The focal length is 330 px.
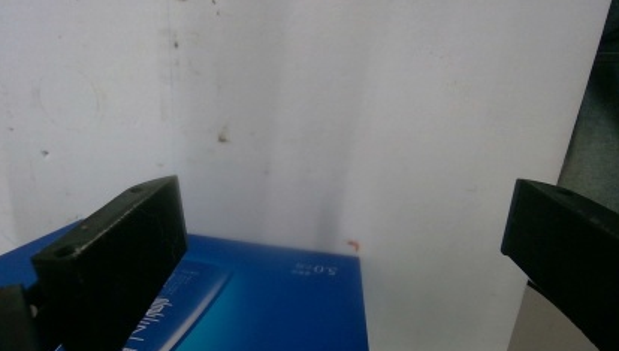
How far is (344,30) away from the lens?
0.744ft

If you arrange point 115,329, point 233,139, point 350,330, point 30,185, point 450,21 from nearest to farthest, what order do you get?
point 115,329, point 350,330, point 450,21, point 233,139, point 30,185

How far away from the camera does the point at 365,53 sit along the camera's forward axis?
0.753ft

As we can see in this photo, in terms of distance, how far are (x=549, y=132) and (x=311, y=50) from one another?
182mm

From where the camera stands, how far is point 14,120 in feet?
0.872

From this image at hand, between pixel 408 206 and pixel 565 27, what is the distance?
0.160 metres

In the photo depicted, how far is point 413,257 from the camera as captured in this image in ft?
0.875

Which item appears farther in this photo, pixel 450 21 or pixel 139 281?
pixel 450 21

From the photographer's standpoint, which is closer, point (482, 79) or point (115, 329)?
point (115, 329)

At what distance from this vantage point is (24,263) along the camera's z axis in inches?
8.24

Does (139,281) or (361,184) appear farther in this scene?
(361,184)

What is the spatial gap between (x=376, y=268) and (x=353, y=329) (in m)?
0.091

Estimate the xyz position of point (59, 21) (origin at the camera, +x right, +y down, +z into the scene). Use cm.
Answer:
(-18.7, -11.5, 24.2)

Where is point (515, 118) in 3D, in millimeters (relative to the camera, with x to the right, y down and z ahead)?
(148, -41, 232)

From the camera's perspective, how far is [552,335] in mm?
287

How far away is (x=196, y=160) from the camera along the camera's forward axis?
0.261m

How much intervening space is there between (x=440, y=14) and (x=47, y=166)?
1.090ft

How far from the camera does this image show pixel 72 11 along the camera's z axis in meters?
0.239

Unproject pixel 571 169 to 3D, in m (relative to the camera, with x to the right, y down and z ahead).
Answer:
(0.275, -0.006, 0.336)

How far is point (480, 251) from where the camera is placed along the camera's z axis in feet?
0.855

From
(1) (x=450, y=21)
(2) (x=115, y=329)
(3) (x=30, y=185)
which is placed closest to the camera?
(2) (x=115, y=329)

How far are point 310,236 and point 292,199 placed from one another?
0.035 meters

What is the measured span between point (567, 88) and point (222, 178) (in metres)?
0.262
